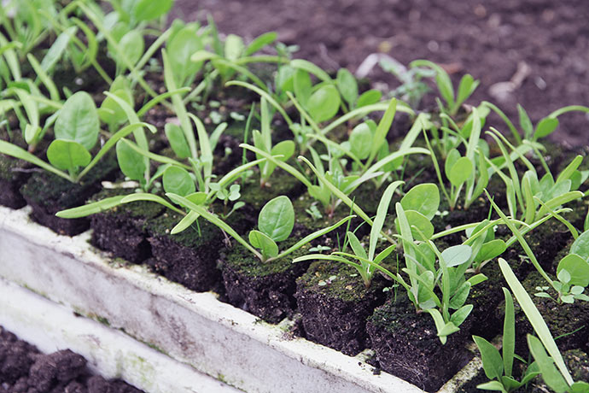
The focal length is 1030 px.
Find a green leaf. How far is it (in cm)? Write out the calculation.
Position in the image: (534, 318)
Edges: (499, 258), (571, 383)
Apparent span = √((571 − 499)² + (383 − 258)²) = 144 px
True span ≈ 5.8 cm
Distance = focal length × true span / apparent span = 1030 × 5.8 / 144 = 41.5 cm
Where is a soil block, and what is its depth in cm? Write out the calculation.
Position in the image: (64, 196)
Edges: (31, 214), (117, 167)
Apparent span = √((117 − 31)² + (214 − 167)²) = 98 px
True span ≈ 5.1 cm
Distance = focal length × true span / apparent span = 1030 × 5.1 / 98 = 53.6 cm
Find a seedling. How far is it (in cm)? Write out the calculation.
Position in the image: (265, 231)
Edges: (168, 196), (342, 224)
Apparent span = √((342 − 168)² + (224 − 196)²) = 176 px
True span ≈ 8.2 cm
Distance = focal length × true span / apparent span = 1030 × 8.2 / 176 = 48.0 cm
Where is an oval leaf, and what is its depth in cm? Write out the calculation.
Position in the image: (78, 120)
Edges: (78, 92), (79, 143)
Apparent span = √((79 − 78)² + (143 − 92)²) = 51 px
True span ≈ 2.6 cm
Distance = focal length × true span / apparent span = 1030 × 2.6 / 51 = 52.5 cm
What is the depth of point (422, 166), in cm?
55.7
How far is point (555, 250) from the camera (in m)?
0.499
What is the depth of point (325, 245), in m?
0.501
